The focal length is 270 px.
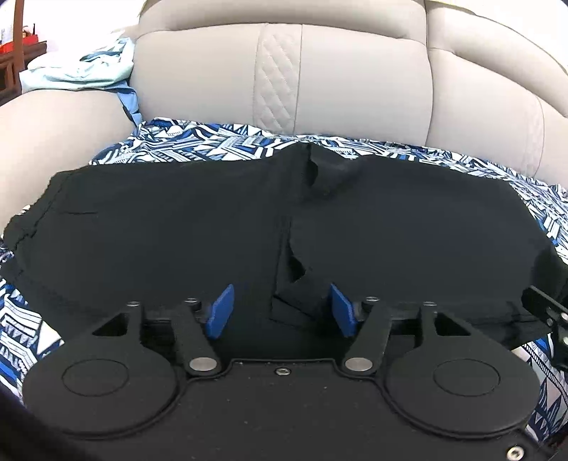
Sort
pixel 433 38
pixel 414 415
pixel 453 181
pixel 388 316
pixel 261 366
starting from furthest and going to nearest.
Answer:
1. pixel 433 38
2. pixel 453 181
3. pixel 388 316
4. pixel 261 366
5. pixel 414 415

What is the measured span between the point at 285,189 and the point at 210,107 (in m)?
0.335

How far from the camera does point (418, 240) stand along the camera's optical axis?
21.2 cm

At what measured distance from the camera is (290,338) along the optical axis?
0.152 meters

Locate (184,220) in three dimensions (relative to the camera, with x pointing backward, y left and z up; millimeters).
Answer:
(-214, 82, 5)

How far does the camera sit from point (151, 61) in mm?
453

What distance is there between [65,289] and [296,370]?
0.198 meters

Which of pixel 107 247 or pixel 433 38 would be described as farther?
pixel 433 38

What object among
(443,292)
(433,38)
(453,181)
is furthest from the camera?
(433,38)

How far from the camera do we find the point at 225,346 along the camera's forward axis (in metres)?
0.144

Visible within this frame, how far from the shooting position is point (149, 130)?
46.0 cm

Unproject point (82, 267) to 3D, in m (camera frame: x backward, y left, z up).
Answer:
(-0.167, 0.160, -0.034)

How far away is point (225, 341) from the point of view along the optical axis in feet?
0.478

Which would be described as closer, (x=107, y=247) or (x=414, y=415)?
(x=414, y=415)

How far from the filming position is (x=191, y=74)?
453 millimetres

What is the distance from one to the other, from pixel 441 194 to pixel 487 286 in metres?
0.129

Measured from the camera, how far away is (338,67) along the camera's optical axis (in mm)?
428

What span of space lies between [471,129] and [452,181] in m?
0.320

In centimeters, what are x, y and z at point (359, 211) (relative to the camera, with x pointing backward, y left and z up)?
(-23.5, -7.1, 1.3)

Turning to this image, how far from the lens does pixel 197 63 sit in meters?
0.444

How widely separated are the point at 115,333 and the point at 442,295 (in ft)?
0.694

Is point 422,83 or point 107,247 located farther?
point 422,83

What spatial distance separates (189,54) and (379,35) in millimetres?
401
